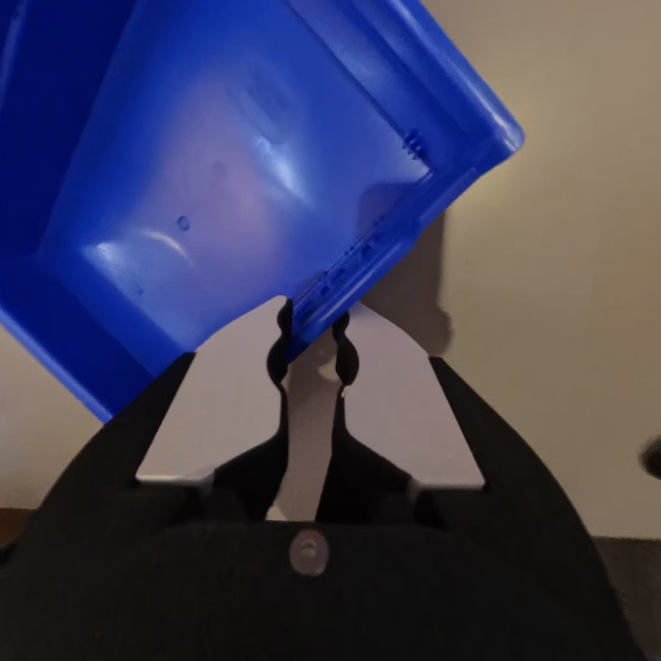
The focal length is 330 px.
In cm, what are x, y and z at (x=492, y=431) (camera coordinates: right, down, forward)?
(3.5, 2.2, 7.6)

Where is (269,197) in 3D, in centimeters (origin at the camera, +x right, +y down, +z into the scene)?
(-3.7, -8.0, 19.4)

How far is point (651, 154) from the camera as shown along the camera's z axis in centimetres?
15.3

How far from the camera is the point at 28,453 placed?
0.385 metres

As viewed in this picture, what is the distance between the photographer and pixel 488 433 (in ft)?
0.246

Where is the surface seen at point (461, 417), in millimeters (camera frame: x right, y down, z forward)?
(30, 20, 78)

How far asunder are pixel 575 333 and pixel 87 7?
1.010 feet

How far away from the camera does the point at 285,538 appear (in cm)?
5.1

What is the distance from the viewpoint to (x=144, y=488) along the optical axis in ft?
0.197

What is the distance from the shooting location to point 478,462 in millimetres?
69

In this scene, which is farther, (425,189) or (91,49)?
(91,49)

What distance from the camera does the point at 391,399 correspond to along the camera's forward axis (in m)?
0.082

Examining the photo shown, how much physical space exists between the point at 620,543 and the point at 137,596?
59.93 inches

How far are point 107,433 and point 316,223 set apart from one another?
156 mm

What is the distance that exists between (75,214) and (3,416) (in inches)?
12.05

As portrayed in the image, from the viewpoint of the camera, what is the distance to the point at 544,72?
0.151 metres

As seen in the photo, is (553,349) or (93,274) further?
(93,274)

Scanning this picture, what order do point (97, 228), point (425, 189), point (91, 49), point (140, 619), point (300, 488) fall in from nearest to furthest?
1. point (140, 619)
2. point (425, 189)
3. point (91, 49)
4. point (97, 228)
5. point (300, 488)

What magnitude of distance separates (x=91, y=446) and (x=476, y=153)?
0.127 metres

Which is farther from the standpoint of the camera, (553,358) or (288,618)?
(553,358)

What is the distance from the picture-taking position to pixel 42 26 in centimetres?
15.1

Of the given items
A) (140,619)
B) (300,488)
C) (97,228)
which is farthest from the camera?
(300,488)

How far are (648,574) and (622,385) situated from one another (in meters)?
1.412
